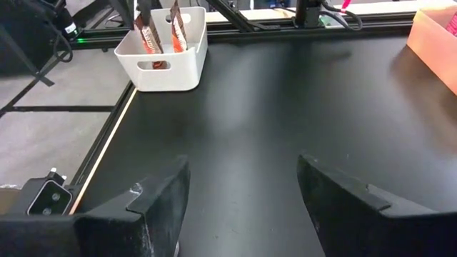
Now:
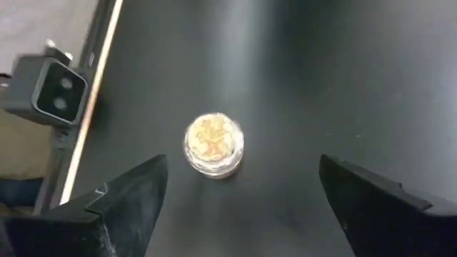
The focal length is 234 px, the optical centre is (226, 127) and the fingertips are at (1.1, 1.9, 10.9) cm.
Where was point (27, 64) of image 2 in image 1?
[31, 184]
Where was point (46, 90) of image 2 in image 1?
[38, 201]
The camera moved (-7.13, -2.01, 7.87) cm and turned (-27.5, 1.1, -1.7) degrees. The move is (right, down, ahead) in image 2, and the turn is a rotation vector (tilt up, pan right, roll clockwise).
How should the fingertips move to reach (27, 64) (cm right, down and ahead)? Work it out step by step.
Match in image 1: (31, 184)
Lens distortion: small
Corrected for the turn = (31, 184) rotated by (27.5, -1.1, 1.7) degrees = (22, 63)
Shift in x = 22 - 27 = -5 px, too small to triangulate
Estimated depth ≈ 16.7 cm
Right of the camera ≈ -14.4 cm
Down from the camera ≈ -4.5 cm
From the fingertips = (right, down, depth) - fingertips = (-14.4, -4.5, 16.7) - (1.1, 1.9, 10.9) = (-15.5, -6.4, 5.8) cm
Between the fingers? no
